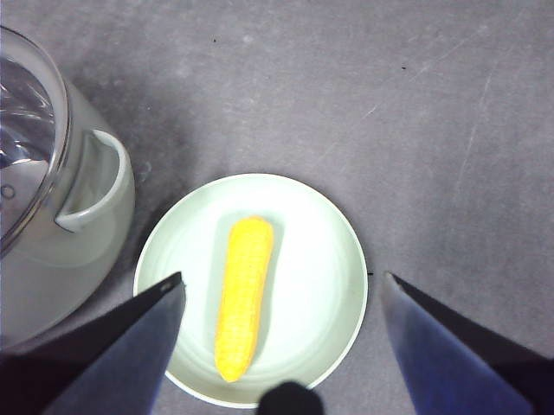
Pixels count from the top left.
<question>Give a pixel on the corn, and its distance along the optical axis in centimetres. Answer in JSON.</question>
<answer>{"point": [241, 295], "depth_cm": 31.8}</answer>
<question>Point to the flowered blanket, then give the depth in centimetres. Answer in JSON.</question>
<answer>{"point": null, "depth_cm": null}</answer>
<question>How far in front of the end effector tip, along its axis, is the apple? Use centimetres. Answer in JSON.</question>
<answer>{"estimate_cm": null}</answer>
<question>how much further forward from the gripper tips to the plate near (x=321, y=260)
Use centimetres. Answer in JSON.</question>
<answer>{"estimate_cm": 20.5}</answer>
